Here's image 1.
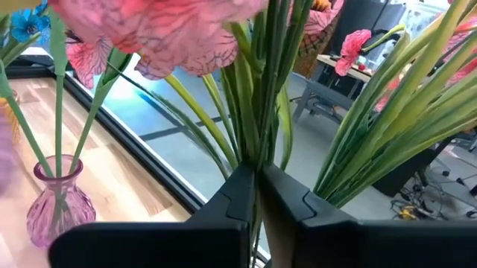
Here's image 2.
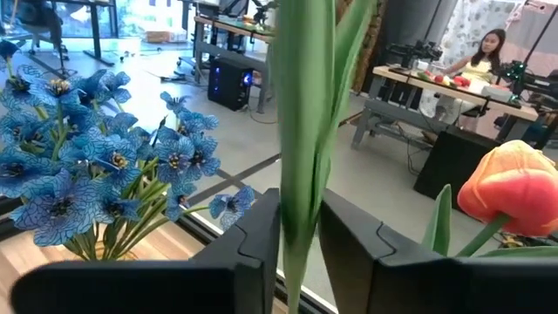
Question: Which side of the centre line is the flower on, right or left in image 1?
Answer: left

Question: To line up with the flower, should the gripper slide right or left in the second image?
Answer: right

